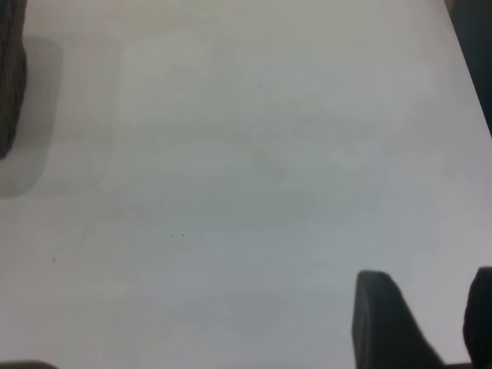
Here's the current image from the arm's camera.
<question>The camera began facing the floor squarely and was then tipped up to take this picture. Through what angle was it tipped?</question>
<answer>26 deg</answer>
